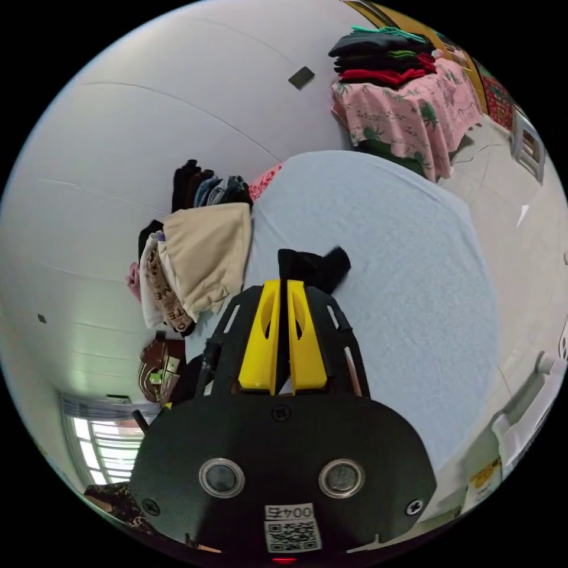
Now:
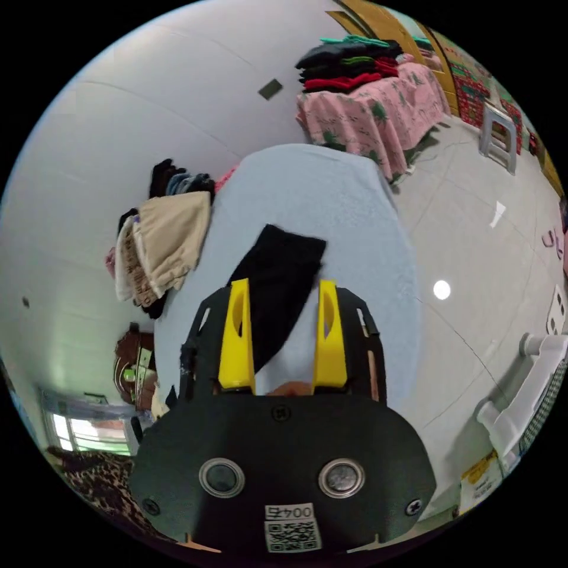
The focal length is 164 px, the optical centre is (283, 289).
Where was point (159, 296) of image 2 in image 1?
[194, 320]
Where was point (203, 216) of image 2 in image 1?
[244, 232]
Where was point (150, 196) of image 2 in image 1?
[175, 207]
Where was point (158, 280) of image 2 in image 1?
[194, 305]
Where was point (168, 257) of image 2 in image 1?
[204, 280]
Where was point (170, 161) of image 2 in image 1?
[194, 162]
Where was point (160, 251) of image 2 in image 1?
[194, 274]
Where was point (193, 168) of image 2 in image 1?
[221, 169]
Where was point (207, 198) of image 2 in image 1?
[247, 211]
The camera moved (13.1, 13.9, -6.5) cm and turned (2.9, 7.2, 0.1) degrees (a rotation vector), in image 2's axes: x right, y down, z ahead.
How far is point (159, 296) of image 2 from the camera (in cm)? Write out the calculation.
Same point in image 1: (194, 320)
Lens distortion: too large to triangulate
Estimated depth ≈ 67.5 cm
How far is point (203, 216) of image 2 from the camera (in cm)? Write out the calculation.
Same point in image 1: (244, 232)
Lens distortion: too large to triangulate
Estimated depth ≈ 61.7 cm
